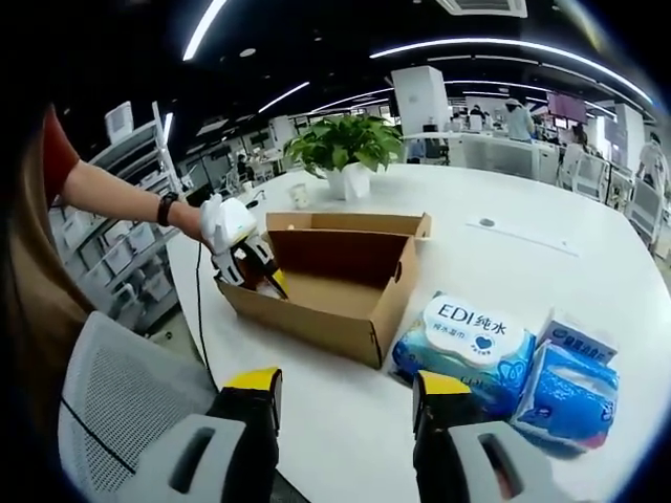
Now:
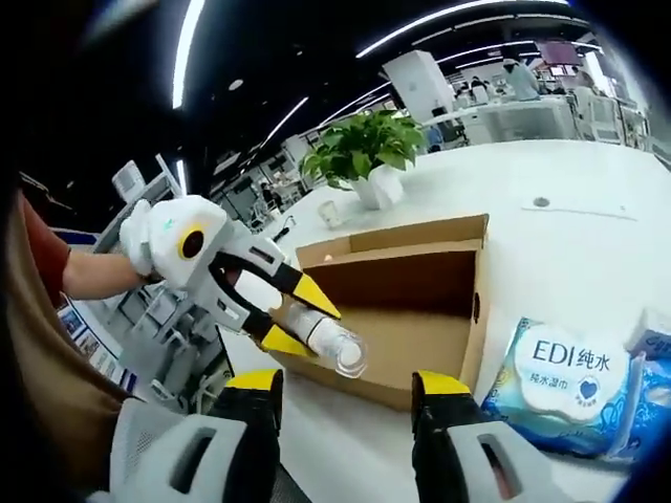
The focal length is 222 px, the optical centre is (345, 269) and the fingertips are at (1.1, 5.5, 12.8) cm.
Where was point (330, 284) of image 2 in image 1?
[289, 247]
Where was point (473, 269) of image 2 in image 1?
[402, 247]
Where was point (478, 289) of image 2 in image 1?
[402, 260]
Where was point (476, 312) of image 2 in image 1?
[398, 276]
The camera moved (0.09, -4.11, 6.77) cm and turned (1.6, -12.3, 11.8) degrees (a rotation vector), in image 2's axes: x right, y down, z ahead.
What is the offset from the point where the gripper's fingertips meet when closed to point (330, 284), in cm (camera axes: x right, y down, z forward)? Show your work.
In image 1: (289, 247)
Lens distortion: small
Corrected for the turn = (289, 247) rotated by (-1.6, 12.3, -11.8) degrees = (335, 261)
Shift in y = 261 - 284 = -23 px
Pixels from centre = 261 - 269 = -8 px
Depth = (focal length × move down - pixels from centre × move ahead) / shift = (222 × (-4.11) - (-8) × 6.77) / (-23) = (-912.42 - (-54.16)) / (-23) = -858.26 / (-23) = 37.3 cm
Right of the camera = (x - centre x) × depth / focal length = (330 - 345) × 37.3 / 222 = -2.5 cm
Down from the camera = (y - centre y) × depth / focal length = (284 - 269) × 37.3 / 222 = 2.5 cm
Offset = (right, down, depth) - fingertips = (-2.5, 2.5, 37.3) - (1.1, 5.5, 12.8) = (-3.6, -3.0, 24.5) cm
Would closing now pinch that exact spot? no
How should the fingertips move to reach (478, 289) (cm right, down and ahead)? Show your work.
In image 1: (402, 260)
Lens distortion: too large to triangulate
Depth ≈ 16.4 cm
Right of the camera ≈ 11.3 cm
Down from the camera ≈ 1.7 cm
Offset = (right, down, depth) - fingertips = (11.3, 1.7, 16.4) - (1.1, 5.5, 12.8) = (10.2, -3.8, 3.6) cm
Would closing now pinch that exact spot? no
